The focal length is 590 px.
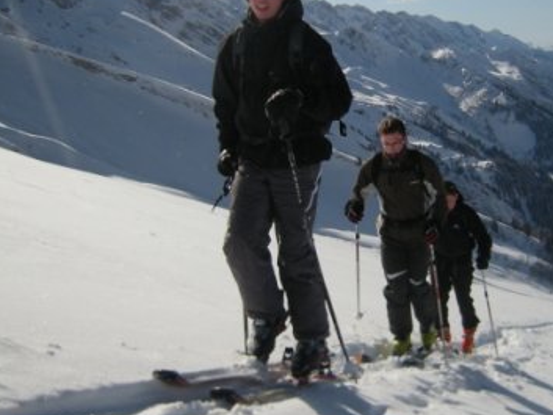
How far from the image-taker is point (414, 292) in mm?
8469

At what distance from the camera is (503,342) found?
35.1 feet

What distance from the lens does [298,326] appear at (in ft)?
19.0

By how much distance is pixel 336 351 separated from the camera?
26.7 ft

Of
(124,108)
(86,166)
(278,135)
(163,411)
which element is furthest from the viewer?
(124,108)

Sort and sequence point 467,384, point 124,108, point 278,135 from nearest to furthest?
point 278,135, point 467,384, point 124,108

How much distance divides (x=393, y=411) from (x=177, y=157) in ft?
215

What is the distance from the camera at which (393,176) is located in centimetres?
822

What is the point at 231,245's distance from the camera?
572 cm

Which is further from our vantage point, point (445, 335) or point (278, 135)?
point (445, 335)

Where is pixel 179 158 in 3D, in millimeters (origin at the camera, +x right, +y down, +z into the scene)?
(-10850, -5527, 68766)

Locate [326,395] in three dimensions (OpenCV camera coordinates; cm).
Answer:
(45, 166, 526)

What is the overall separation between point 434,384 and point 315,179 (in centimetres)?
260

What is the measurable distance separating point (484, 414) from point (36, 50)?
7823cm

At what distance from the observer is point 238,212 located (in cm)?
576

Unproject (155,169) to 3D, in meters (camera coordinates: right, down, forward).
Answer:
(-12.30, -3.90, 62.90)

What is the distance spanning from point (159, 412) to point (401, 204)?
15.7 ft

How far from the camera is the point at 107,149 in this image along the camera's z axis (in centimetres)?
6248

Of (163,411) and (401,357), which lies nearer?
(163,411)

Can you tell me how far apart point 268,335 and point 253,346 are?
0.69 ft

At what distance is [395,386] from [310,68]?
128 inches

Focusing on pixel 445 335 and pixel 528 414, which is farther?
pixel 445 335

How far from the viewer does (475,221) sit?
32.3 ft
